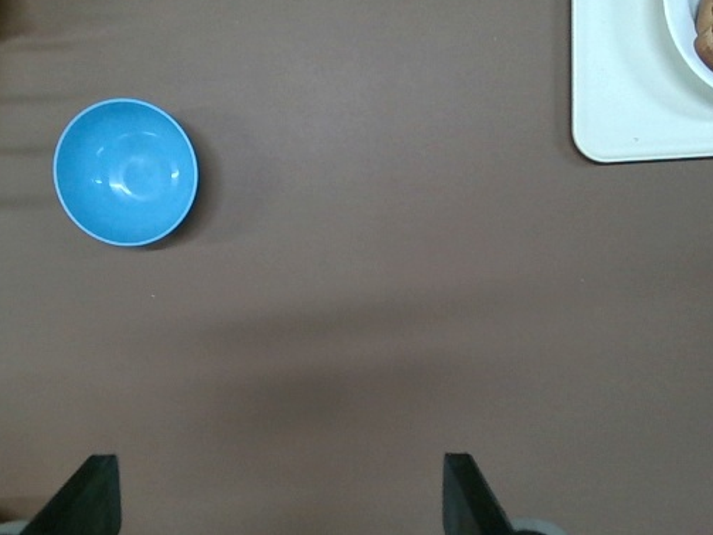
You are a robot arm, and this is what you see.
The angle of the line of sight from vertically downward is 8 deg.
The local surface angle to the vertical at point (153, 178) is 87 deg.
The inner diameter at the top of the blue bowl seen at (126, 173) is 12.0 cm.
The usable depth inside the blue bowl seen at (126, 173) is 4.4 cm.
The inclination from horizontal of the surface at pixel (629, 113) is 1 deg.
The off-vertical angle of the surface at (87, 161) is 37 deg.
